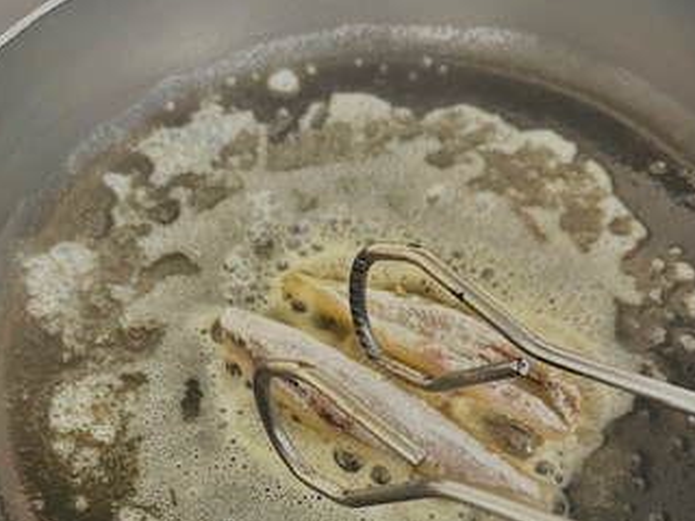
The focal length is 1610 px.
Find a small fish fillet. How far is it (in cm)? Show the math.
Location: (383, 402)
Edge pixels: (226, 309), (539, 498)
Size in pixels = sqrt((539 - 226)**2 + (498 - 309)**2) = 366 px
Physical size ~ 10.9 cm
Distance = focal length * physical size / size in pixels = 1610 * 10.9 / 366 = 47.9 cm
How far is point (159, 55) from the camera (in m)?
0.565
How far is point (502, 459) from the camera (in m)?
0.486
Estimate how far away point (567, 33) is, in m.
0.571
